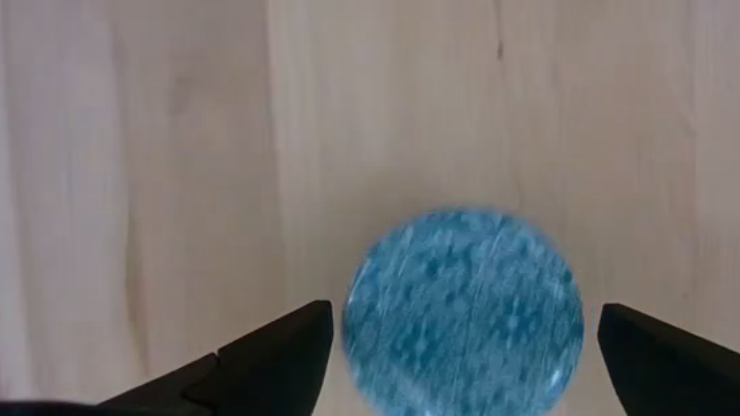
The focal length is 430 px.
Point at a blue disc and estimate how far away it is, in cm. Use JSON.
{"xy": [463, 319], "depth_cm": 10.8}
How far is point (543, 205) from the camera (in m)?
0.148
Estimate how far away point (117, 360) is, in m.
0.145
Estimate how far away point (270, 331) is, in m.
0.085
